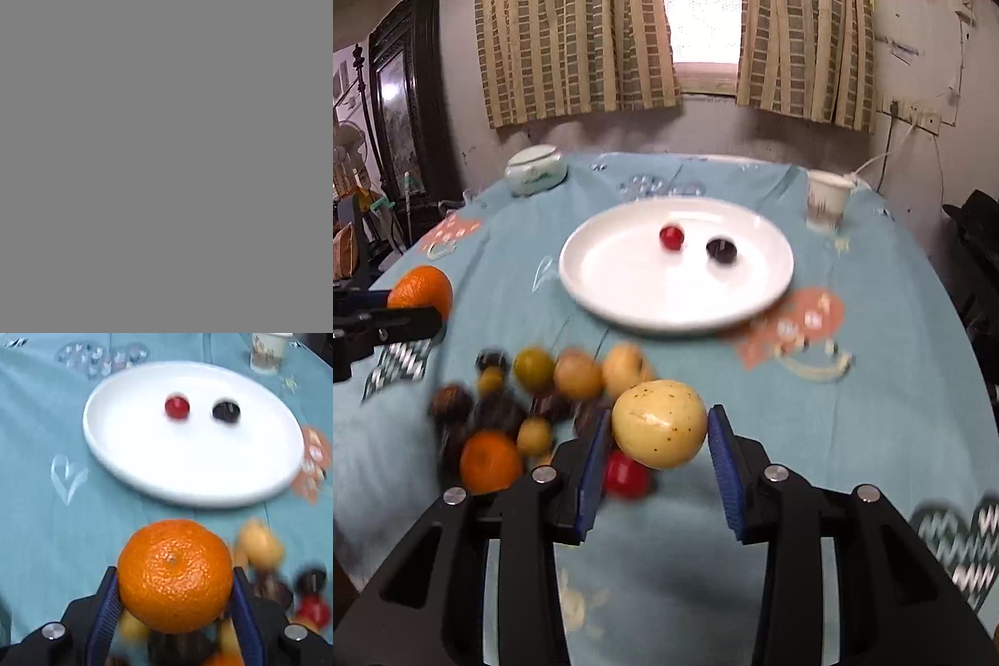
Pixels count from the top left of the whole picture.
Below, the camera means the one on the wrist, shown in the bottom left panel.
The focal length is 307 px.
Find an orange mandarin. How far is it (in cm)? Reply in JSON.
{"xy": [175, 576], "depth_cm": 10.1}
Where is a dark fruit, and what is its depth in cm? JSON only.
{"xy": [226, 411], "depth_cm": 36.3}
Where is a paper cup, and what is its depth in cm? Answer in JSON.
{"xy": [268, 347], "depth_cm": 45.1}
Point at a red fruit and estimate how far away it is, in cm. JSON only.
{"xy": [177, 407], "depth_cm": 35.7}
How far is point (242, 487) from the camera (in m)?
0.31
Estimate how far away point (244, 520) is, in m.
0.29
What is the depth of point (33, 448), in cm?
32.4
